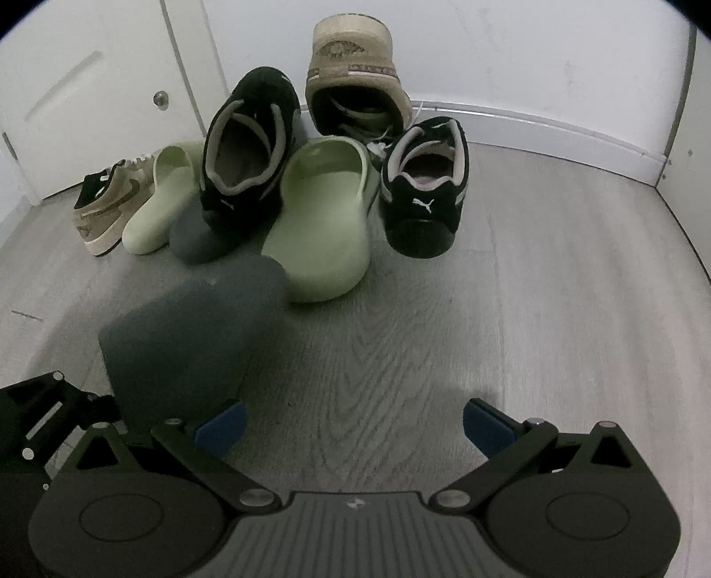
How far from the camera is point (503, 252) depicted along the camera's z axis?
0.284 meters

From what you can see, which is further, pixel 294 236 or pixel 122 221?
pixel 122 221

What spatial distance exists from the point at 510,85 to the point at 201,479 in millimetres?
509

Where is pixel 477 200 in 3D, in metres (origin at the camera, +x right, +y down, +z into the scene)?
(0.135, -0.135, 0.332)

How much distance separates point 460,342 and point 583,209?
261 millimetres

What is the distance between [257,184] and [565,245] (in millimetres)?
302

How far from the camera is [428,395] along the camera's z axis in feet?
0.713

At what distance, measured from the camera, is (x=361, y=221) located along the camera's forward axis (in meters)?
0.281

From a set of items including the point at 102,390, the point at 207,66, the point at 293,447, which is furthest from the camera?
the point at 207,66

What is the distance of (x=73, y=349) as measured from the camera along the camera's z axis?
283 millimetres

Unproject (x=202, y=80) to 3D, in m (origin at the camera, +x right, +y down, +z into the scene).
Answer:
(-0.243, -0.391, 0.387)

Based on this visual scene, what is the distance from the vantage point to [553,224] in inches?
11.90

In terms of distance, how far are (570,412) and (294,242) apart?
0.257m

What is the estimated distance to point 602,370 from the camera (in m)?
0.206

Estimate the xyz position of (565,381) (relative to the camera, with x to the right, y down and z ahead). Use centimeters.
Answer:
(15.5, 4.3, 20.7)

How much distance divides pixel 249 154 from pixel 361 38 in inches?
5.86

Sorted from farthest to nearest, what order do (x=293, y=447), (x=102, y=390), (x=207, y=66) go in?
(x=207, y=66), (x=102, y=390), (x=293, y=447)

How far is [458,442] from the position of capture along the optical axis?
0.644ft

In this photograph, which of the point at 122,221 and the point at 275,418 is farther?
the point at 122,221

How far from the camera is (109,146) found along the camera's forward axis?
1.632ft

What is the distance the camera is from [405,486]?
185mm

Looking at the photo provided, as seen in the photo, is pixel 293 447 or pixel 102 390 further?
pixel 102 390

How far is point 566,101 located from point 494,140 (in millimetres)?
133
